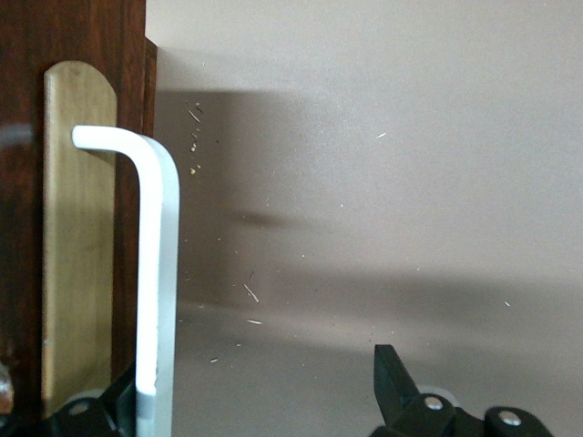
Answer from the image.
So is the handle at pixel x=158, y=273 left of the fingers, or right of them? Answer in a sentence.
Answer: With respect to the fingers, the handle at pixel x=158, y=273 is located on the left.
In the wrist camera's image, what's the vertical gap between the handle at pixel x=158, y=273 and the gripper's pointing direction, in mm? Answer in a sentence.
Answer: From the hand camera's perspective, the handle at pixel x=158, y=273 is offset from the gripper centerline by 51 millimeters up.
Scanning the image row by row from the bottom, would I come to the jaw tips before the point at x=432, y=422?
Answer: No.
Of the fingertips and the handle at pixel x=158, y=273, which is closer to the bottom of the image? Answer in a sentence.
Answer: The fingertips are nearer the bottom of the image than the handle at pixel x=158, y=273.
